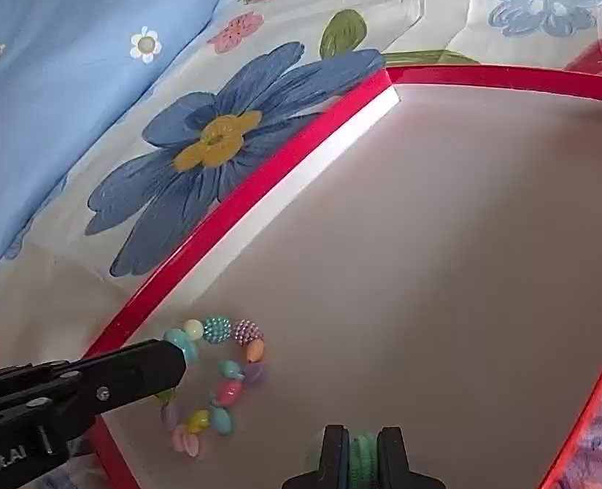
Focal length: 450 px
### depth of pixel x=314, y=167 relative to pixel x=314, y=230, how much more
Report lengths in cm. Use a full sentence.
Along the optical axis, pixel x=314, y=167 lies beyond pixel x=314, y=230 by 4.1 cm.

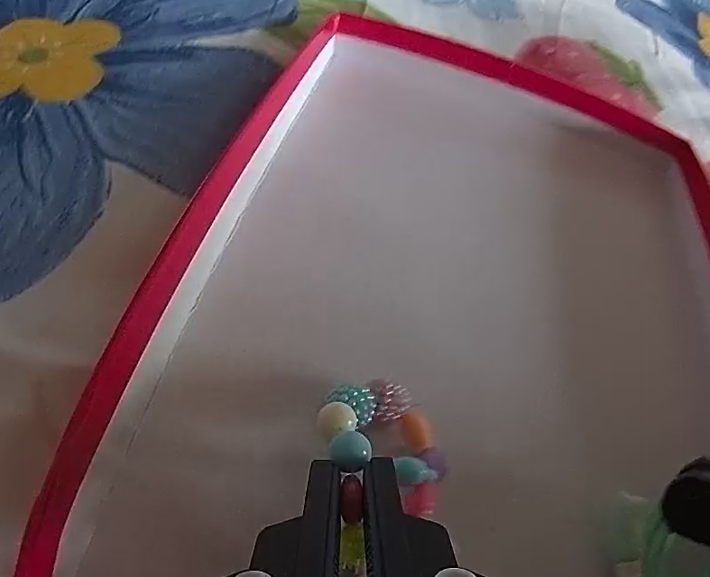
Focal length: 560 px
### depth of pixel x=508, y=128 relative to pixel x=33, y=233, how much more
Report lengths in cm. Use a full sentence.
Along the optical axis, pixel x=508, y=128 lies beyond pixel x=33, y=233 by 10.4 cm.

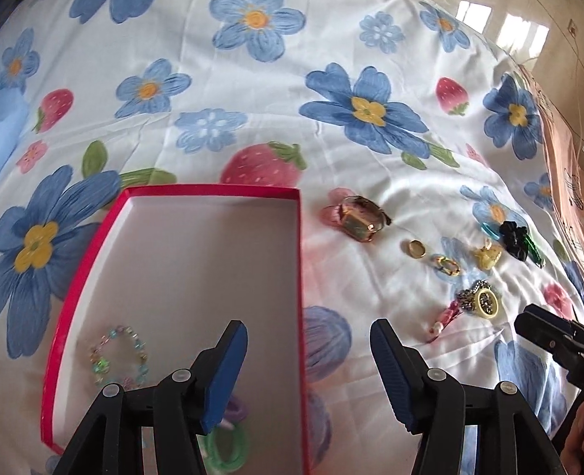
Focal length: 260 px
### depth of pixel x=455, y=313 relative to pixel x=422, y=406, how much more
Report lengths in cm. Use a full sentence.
Along the optical axis, pixel x=455, y=313 lies beyond pixel x=422, y=406 by 15.4 cm.

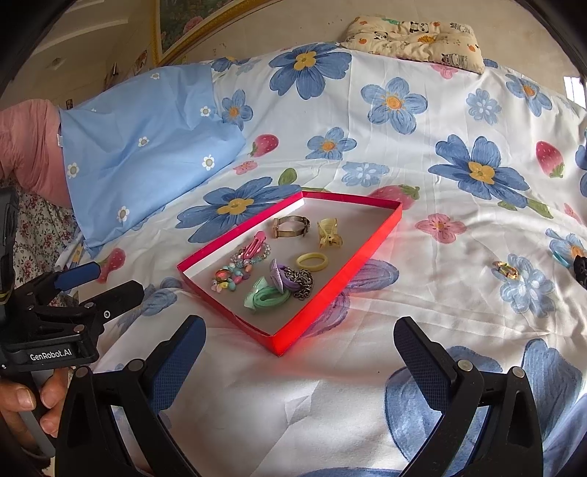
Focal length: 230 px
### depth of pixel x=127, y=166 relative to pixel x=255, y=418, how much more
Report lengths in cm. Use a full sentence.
Along the optical axis, pixel x=127, y=166 lies beyond pixel x=255, y=418 by 41.6 cm.

